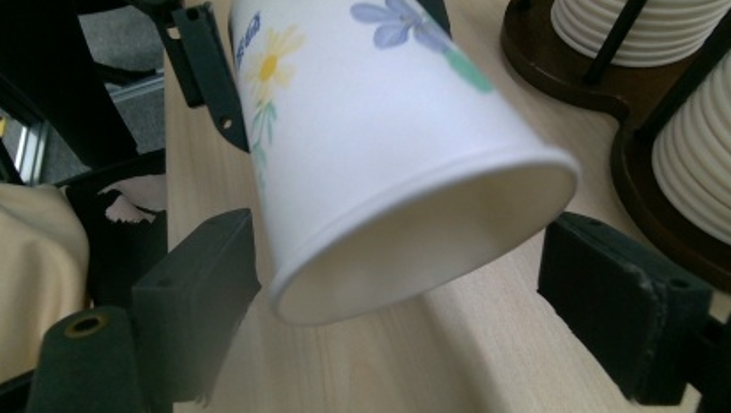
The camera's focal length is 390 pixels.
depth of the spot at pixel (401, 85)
0.070 m
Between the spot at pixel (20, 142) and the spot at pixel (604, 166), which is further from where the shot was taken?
the spot at pixel (20, 142)
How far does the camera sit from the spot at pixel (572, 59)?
0.193 m
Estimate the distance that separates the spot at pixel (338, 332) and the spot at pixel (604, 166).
0.138 m
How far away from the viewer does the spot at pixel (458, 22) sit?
0.231 m
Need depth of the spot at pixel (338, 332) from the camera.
0.150 m
